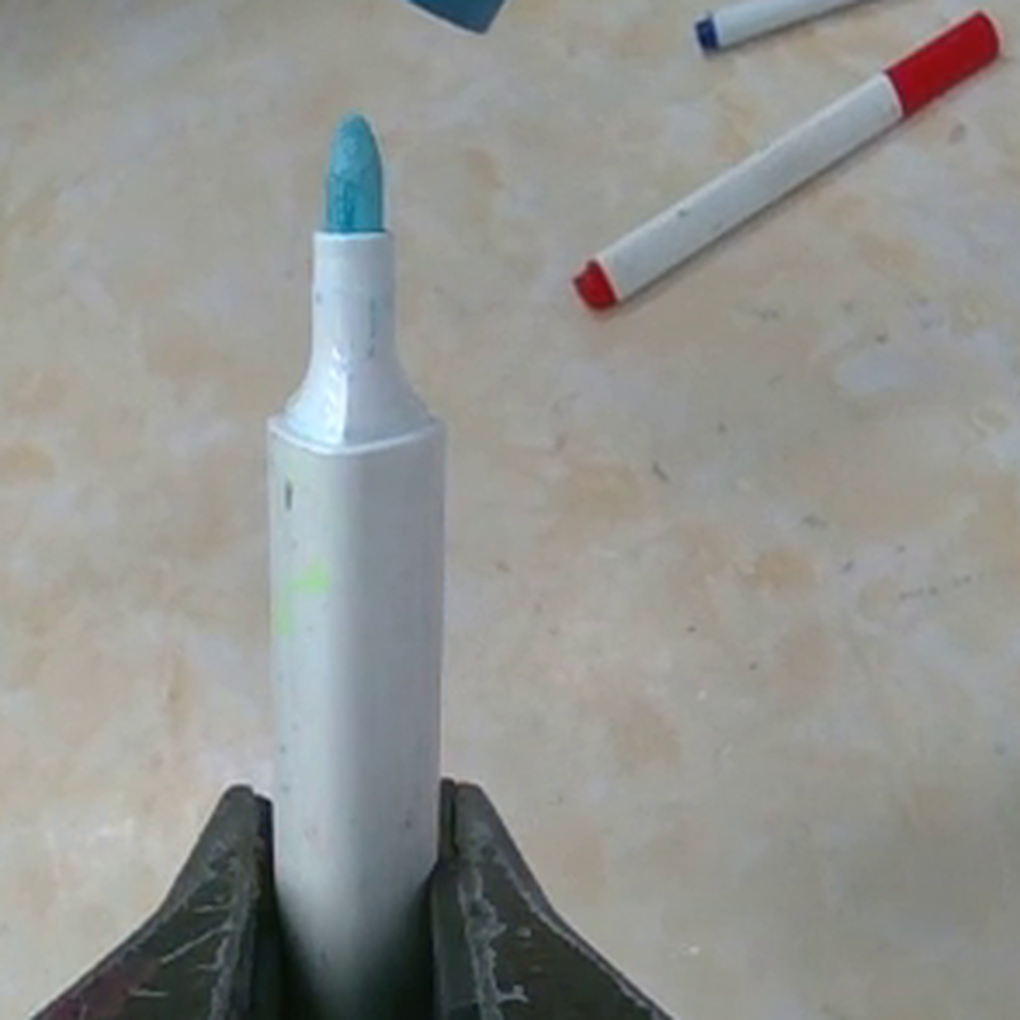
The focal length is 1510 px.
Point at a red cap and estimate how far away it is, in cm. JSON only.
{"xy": [969, 43], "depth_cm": 37.3}
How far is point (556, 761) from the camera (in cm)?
32.8
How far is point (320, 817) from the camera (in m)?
0.109
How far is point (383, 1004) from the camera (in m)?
0.114
